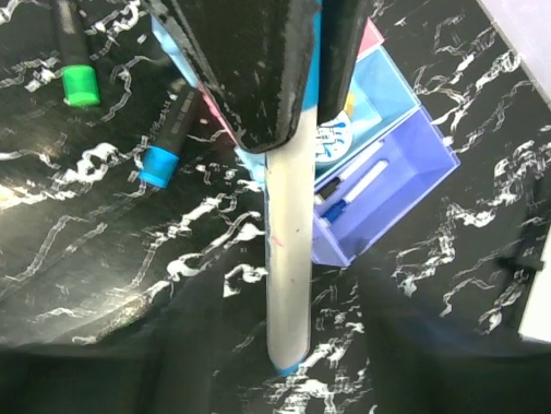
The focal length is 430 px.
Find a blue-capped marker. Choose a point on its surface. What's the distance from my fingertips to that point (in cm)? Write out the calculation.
Where the fingertips would meet: pixel (289, 256), depth ≈ 14.9 cm
Blue-capped marker: pixel (160, 163), depth ≈ 40.2 cm
Forward = object depth − fingertip depth = 40.2 − 14.9 = 25.3 cm
Right of the fingertips ≈ -12.4 cm
Down from the fingertips ≈ -5.4 cm
Straight-line distance = √(forward² + right² + down²) = √(25.3² + (-12.4)² + (-5.4)²) = 28.7 cm
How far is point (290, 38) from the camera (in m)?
0.072
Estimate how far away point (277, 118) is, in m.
0.083
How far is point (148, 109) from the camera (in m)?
0.422
